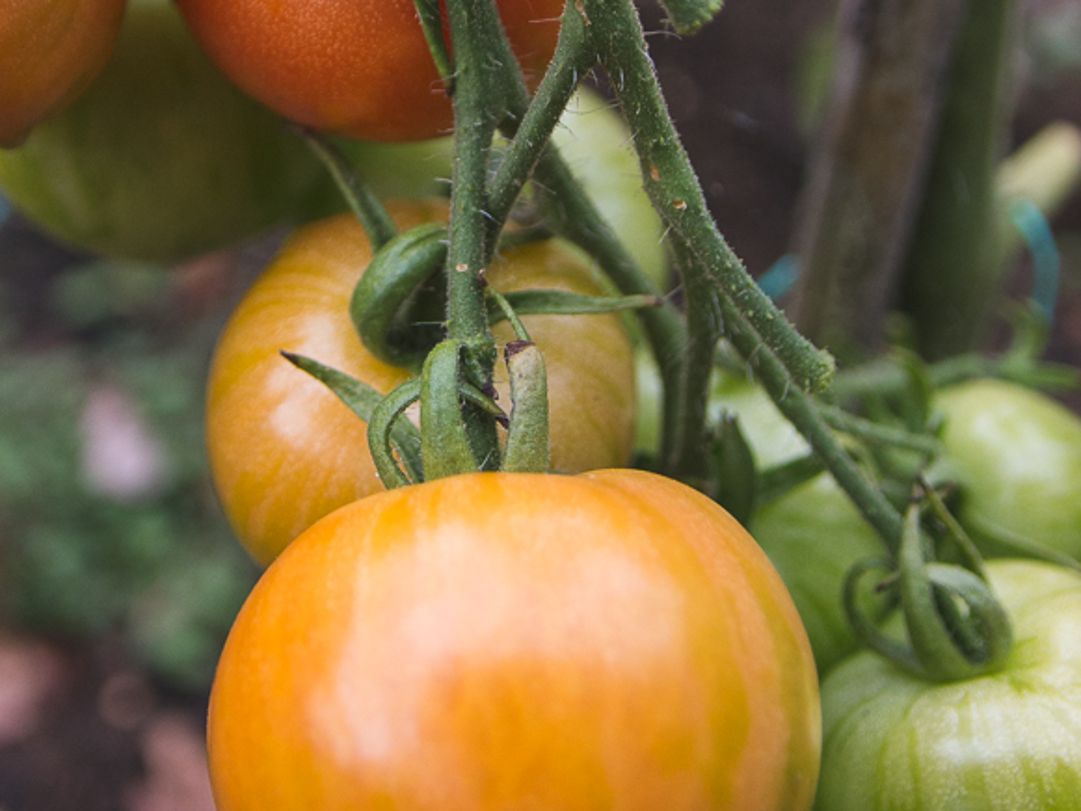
In this image, the depth of pixel (520, 785) is roughly 225 mm.
Of the red ripe tomato at (514, 739) and the green unripe tomato at (1026, 791), the one with the larger depth is the green unripe tomato.
Measured from the camera, pixel (983, 715) is 283 mm away.
Relative to the camera, pixel (320, 71) is deeper than pixel (573, 609) by 40 mm.
The straight-line distance between the green unripe tomato at (1026, 791) and the red ripe tomato at (514, 739) is 85 mm.
Straight-line distance, pixel (573, 609) to pixel (520, 785): 17 mm.
